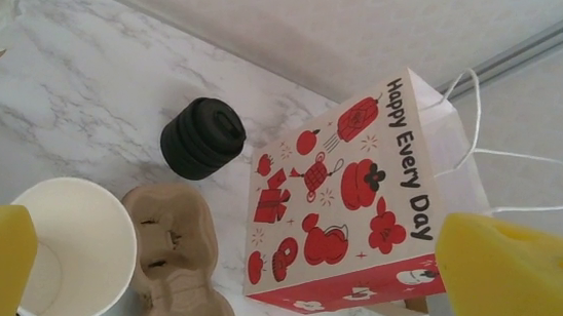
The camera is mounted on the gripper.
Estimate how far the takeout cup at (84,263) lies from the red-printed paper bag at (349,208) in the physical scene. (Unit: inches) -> 10.5
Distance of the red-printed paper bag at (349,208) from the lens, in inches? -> 16.7
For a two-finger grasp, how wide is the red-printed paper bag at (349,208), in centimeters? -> 28.3
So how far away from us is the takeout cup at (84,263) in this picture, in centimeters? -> 29.9
